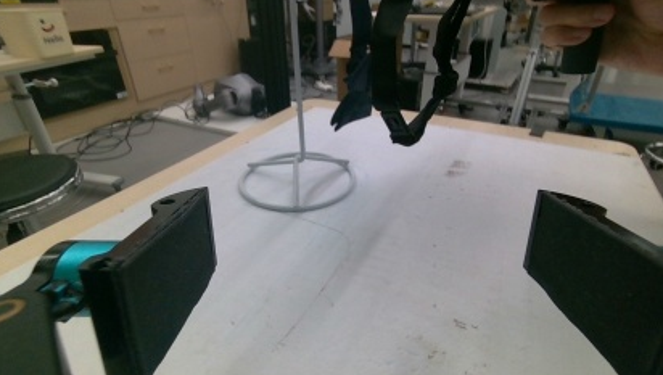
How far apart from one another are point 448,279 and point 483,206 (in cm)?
12.3

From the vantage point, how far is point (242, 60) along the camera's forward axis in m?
3.05

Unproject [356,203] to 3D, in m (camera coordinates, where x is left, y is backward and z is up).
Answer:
(-0.027, -0.376, -0.017)

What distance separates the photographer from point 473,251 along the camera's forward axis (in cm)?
30.5

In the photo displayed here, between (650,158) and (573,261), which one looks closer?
(573,261)

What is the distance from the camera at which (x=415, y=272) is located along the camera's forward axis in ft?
0.93

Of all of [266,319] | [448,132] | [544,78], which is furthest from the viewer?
[544,78]

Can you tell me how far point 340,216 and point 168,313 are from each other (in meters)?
0.29

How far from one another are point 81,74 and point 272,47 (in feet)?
4.08

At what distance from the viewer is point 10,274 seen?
0.949 ft

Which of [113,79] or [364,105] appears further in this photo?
[113,79]

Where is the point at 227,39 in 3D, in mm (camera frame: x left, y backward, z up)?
(907, -3045, 1294)

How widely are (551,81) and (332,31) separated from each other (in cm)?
221.1

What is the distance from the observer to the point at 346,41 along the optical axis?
7.375ft

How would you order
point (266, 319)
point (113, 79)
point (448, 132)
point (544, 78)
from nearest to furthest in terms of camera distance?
point (266, 319) → point (448, 132) → point (113, 79) → point (544, 78)

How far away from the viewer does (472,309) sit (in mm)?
251

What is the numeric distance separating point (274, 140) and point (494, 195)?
0.31 meters

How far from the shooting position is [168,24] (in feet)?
8.38

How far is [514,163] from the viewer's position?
45.4cm

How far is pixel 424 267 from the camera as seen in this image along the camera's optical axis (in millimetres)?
289

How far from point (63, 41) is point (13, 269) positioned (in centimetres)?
130.3

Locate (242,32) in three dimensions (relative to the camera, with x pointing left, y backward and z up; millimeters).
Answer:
(812, -3168, 1406)

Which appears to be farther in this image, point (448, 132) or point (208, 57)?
point (208, 57)
